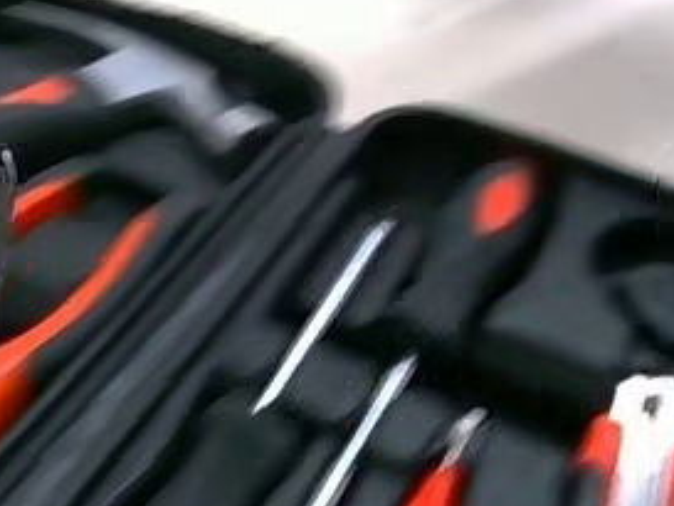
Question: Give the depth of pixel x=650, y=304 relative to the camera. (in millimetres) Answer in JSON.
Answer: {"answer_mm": 244}

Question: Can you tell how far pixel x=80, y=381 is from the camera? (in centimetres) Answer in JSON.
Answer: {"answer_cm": 20.0}

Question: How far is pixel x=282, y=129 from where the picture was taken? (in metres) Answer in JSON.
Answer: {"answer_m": 0.283}

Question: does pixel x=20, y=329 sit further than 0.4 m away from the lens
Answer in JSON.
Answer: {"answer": false}

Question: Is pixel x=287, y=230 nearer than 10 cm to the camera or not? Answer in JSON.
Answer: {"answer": false}

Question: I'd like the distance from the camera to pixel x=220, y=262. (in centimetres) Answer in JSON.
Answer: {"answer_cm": 23.3}

